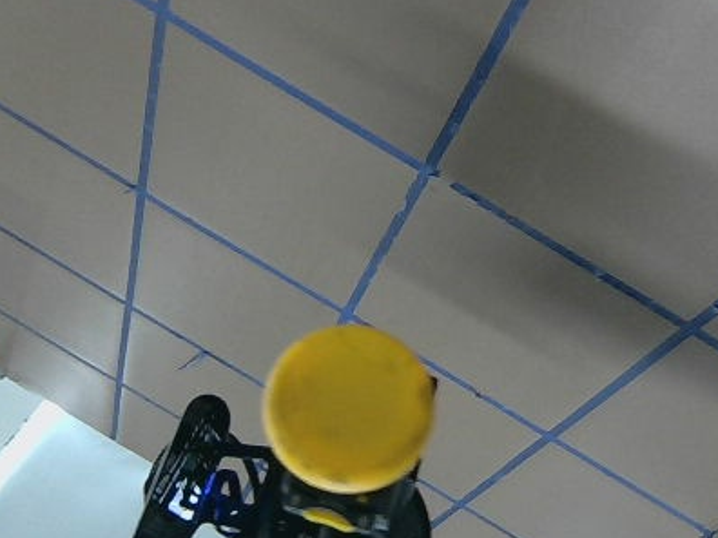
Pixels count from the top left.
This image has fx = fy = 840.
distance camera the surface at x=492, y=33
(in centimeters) Maybe 53.8 cm.
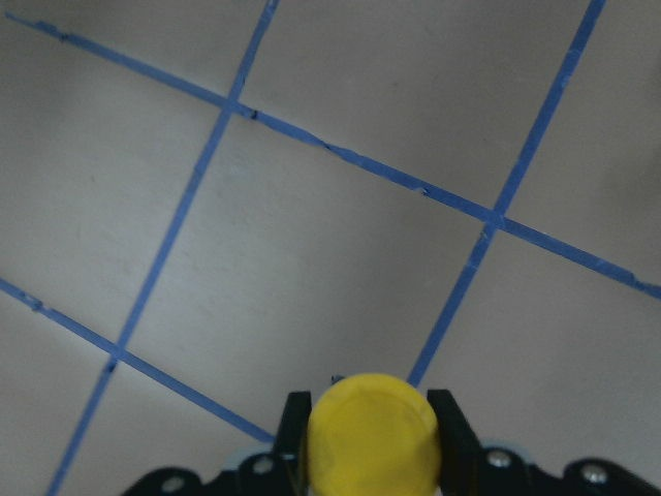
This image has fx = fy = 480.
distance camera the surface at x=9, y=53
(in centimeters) Maybe 45.1 cm.
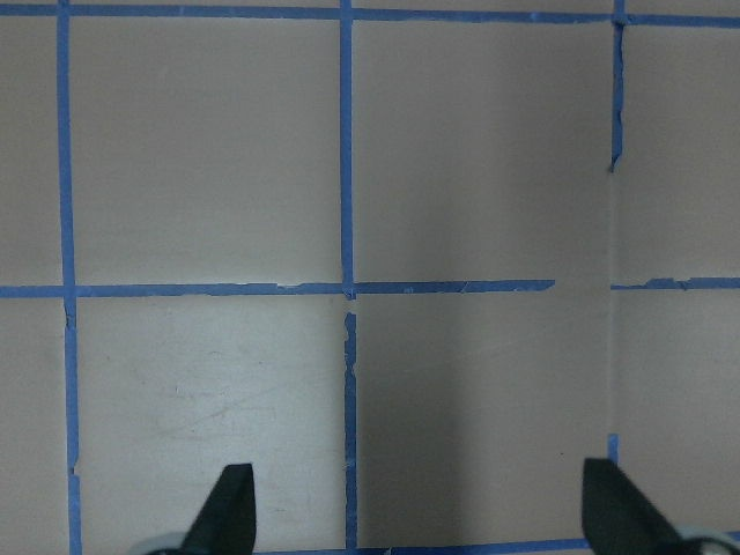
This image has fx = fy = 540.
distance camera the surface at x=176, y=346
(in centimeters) Maybe 46.6 cm.
